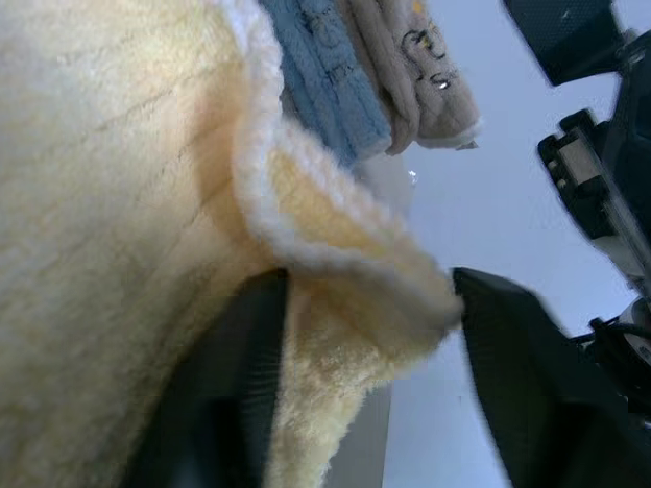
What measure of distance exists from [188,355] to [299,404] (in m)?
0.043

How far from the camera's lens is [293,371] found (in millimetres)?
104

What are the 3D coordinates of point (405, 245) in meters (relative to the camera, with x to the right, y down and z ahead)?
(0.020, 0.000, 0.103)

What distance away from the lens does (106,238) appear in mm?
70

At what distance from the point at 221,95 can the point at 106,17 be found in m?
0.028

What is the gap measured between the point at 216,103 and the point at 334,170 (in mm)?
33

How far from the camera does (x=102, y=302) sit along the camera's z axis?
0.225 ft

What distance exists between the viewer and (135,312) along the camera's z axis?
0.241ft

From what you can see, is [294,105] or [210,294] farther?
[294,105]

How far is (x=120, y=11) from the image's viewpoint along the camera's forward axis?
8.0 centimetres

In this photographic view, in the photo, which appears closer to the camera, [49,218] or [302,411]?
[49,218]

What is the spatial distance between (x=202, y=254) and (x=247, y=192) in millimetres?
18

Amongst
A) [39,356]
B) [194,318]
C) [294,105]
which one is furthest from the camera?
[294,105]

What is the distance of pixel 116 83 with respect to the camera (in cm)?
7.8

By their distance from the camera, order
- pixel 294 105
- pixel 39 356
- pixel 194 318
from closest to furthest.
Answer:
pixel 39 356, pixel 194 318, pixel 294 105

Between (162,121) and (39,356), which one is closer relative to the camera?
(39,356)

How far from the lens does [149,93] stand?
8.5 cm

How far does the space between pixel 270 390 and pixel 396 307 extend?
0.035m

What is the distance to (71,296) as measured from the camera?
2.53 inches

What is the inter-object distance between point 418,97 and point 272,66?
0.693 ft

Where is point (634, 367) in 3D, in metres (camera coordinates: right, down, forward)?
(0.192, 0.077, 0.251)

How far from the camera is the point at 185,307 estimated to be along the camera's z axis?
0.270 feet

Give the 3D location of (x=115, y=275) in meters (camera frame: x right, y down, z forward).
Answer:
(-0.036, 0.006, 0.071)
